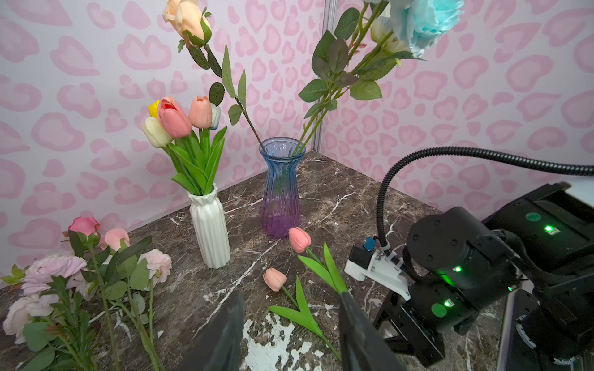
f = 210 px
[request] Give the 3D coordinates of the pale pink bloom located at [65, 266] relative to the camera origin, in cm, with the axis convention x forward, y left, z up.
[reply] (33.8, 36.7, -12.4)
